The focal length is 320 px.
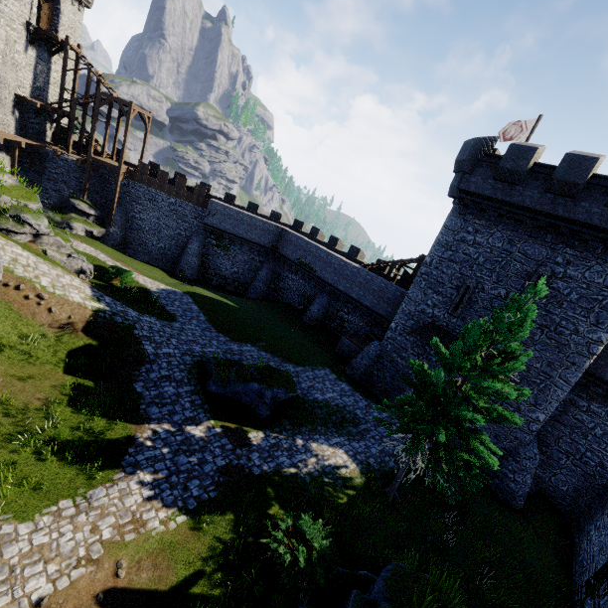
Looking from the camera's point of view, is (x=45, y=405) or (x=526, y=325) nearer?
(x=526, y=325)

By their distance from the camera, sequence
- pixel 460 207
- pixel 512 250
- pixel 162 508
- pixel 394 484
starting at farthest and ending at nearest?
pixel 460 207, pixel 512 250, pixel 394 484, pixel 162 508

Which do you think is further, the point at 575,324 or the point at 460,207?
the point at 460,207

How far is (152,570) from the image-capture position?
8618mm

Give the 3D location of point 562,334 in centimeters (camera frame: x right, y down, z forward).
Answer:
(1308, 154, 1632)

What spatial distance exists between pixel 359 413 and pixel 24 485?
15.5m

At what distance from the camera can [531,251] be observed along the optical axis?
56.6 feet

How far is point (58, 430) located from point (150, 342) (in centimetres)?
612

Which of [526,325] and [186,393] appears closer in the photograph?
[526,325]

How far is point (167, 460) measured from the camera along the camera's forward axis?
38.0 feet

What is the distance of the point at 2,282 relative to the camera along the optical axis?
13.2 meters

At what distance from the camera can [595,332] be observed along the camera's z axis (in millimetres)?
15524

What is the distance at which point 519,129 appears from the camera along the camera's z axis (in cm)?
2287

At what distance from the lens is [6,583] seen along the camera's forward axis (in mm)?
7196

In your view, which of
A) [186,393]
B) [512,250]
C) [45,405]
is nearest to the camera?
[45,405]

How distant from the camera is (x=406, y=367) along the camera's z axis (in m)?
21.6

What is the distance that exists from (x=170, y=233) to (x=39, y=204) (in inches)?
619

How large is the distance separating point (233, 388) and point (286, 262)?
20.7m

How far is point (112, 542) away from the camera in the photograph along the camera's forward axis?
28.6ft

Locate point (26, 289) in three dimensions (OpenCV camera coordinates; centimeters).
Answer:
(-1218, -63, 1372)

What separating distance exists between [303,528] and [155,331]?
1259 cm

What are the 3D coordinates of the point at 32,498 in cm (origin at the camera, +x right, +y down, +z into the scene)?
(-791, 564, 901)

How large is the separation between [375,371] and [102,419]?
1670 cm
